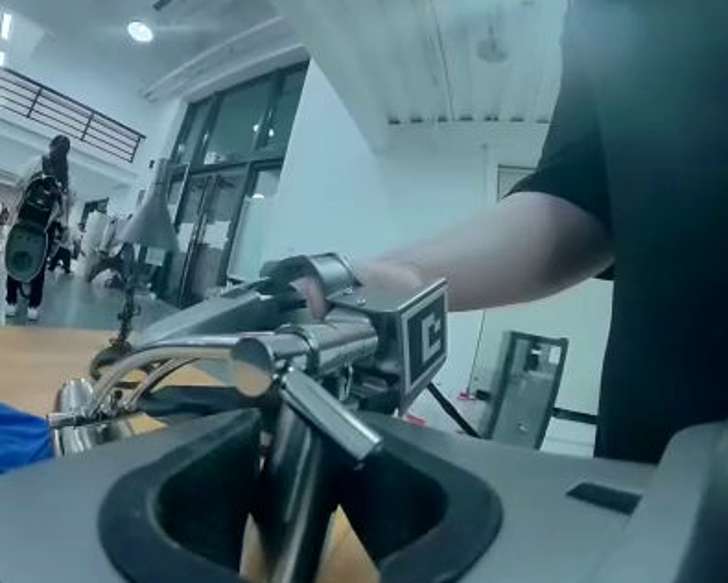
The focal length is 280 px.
[request] From the camera, how far is the point at (207, 71)?
[reply] 350 cm
[request] whats closer to the camera the point at (157, 310) or the point at (391, 37)
[reply] The point at (391, 37)
[request] What is the true 3D distance from the point at (157, 310) to the point at (391, 37)?
[reply] 396 cm
[request] closer to camera: the point at (113, 56) or the point at (352, 43)?
[reply] The point at (352, 43)
[request] Is distance camera to the point at (305, 218) smaller than 200 cm? True or false?
[reply] False
[request] How much distance separates the camera from the point at (330, 207)?
[reply] 280 cm
[request] Any idea how far the point at (330, 207) is from the point at (207, 71)?
[reply] 379 cm
